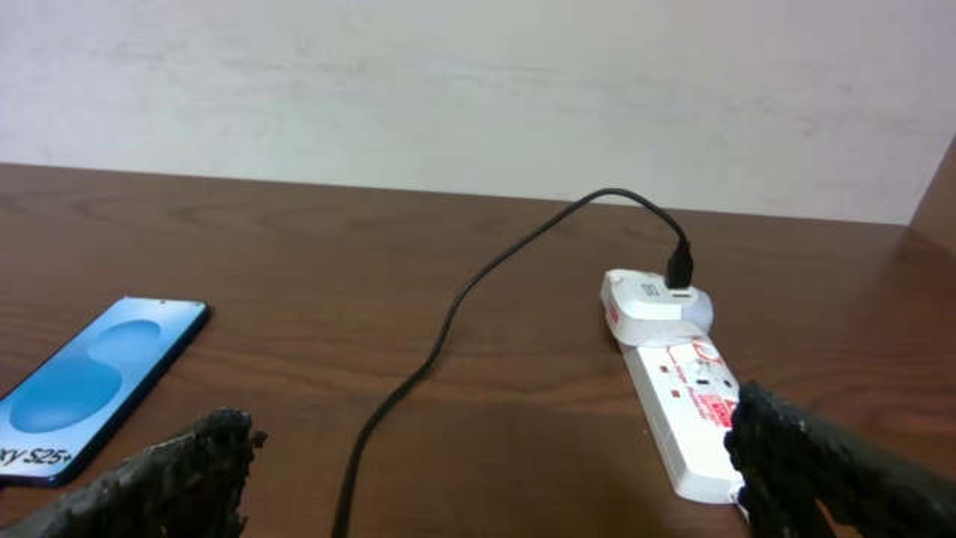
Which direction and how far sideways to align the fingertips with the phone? From here, 24.1 centimeters left.
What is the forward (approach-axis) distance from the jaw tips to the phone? 14.8 centimeters forward.
